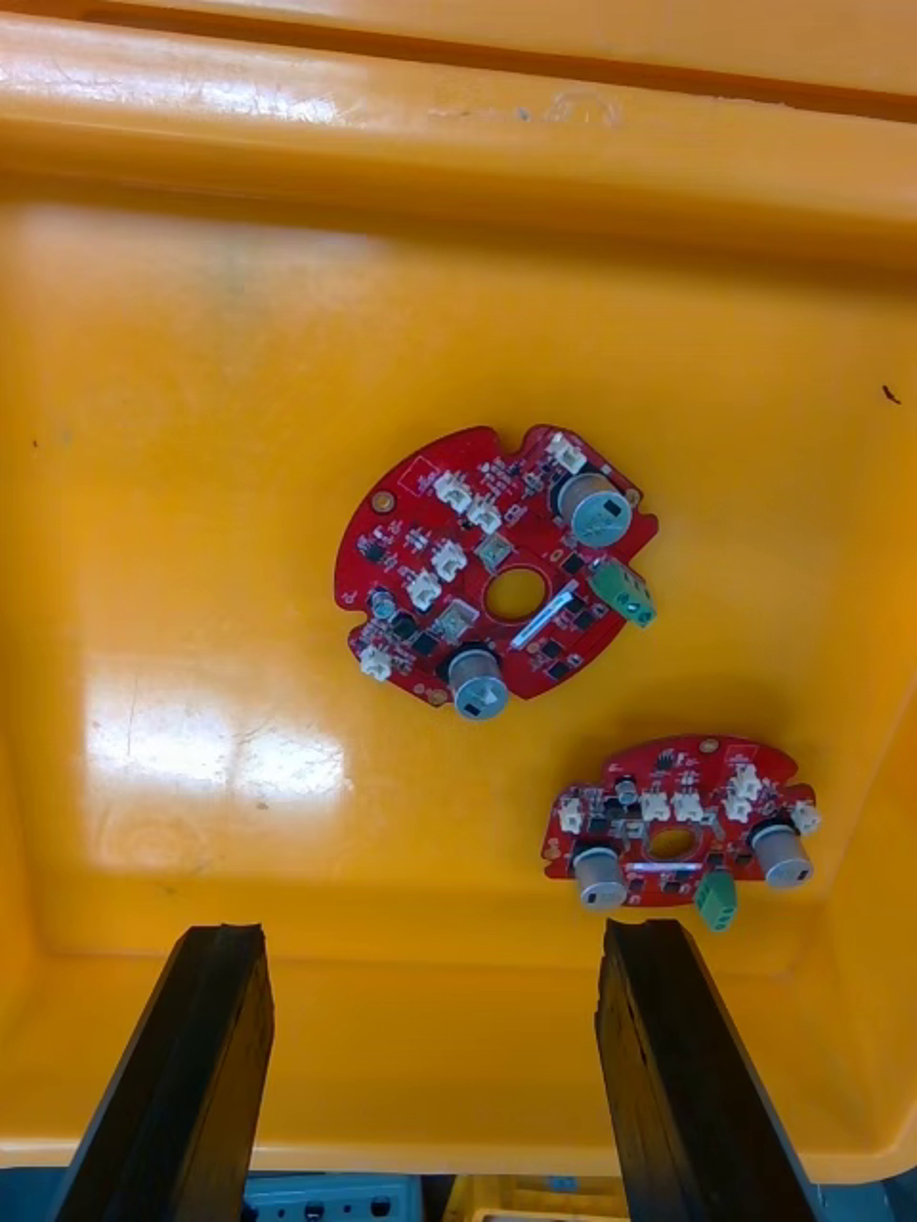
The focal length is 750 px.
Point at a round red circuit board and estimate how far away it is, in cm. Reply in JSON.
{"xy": [421, 562], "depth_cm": 21.0}
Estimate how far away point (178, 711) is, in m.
0.24
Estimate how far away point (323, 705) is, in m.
0.24
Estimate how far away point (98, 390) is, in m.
0.20
